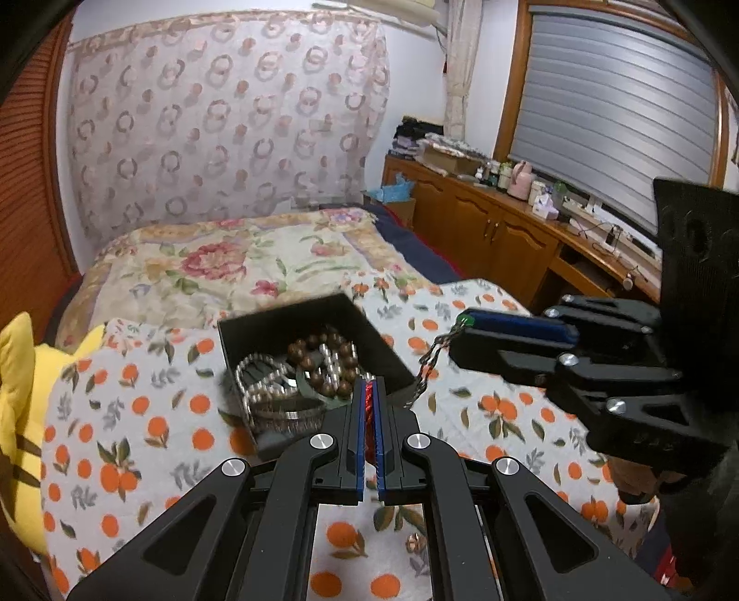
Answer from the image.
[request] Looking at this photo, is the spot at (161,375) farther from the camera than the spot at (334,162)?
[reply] No.
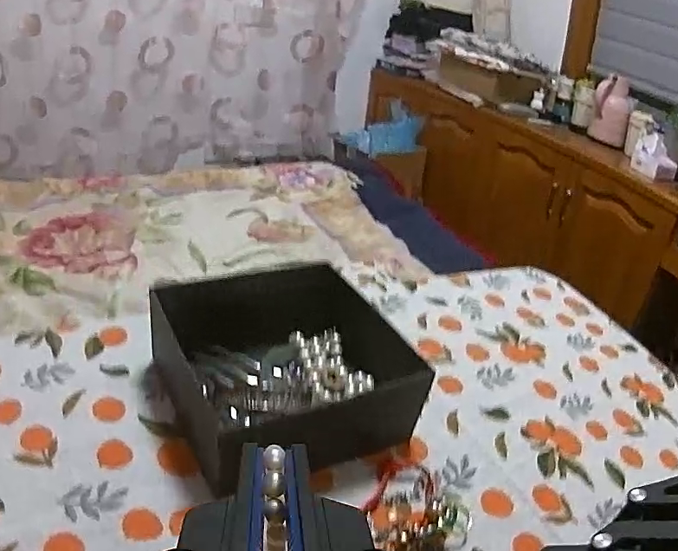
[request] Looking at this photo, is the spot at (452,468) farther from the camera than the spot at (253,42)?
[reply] No.
